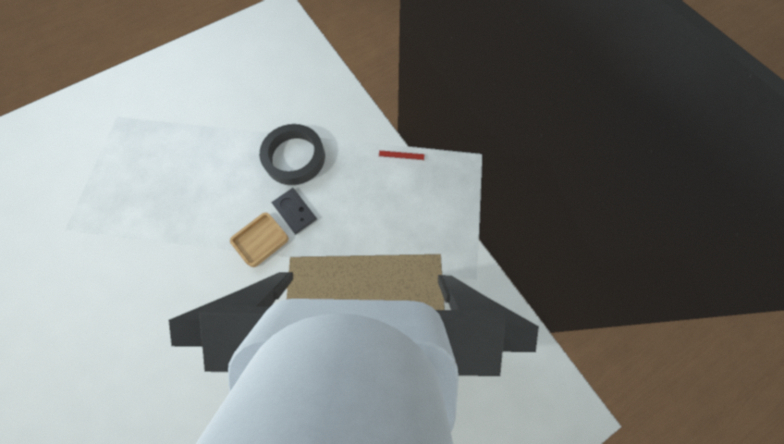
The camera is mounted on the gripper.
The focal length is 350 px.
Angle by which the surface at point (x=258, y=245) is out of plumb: 90°
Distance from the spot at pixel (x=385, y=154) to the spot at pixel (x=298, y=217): 17.8 centimetres
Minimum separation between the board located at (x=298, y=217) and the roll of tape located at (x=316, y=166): 0.7 centimetres
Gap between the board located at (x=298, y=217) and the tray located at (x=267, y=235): 1.0 centimetres
